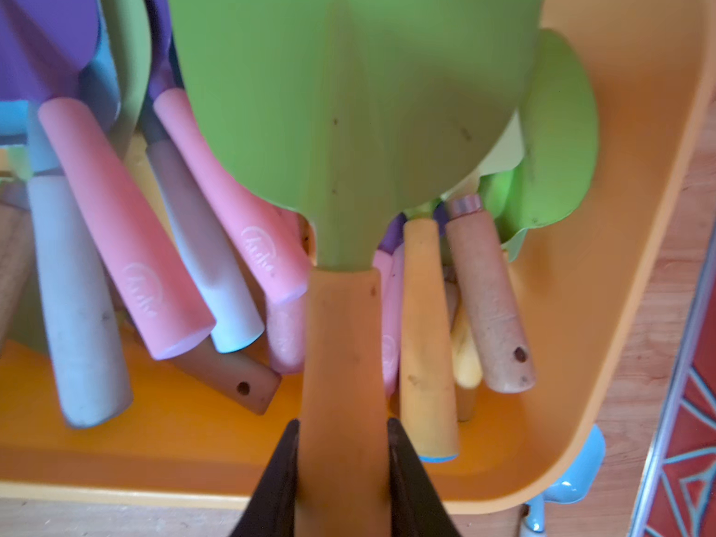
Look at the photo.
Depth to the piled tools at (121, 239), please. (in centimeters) 11.3 cm
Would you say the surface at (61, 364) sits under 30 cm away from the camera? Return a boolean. true
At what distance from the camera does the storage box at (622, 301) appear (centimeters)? 14.6 cm
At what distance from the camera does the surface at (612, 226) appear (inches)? 6.0 in
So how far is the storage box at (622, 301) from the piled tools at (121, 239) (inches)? 8.3 in
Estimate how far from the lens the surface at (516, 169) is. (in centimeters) 15.8 cm
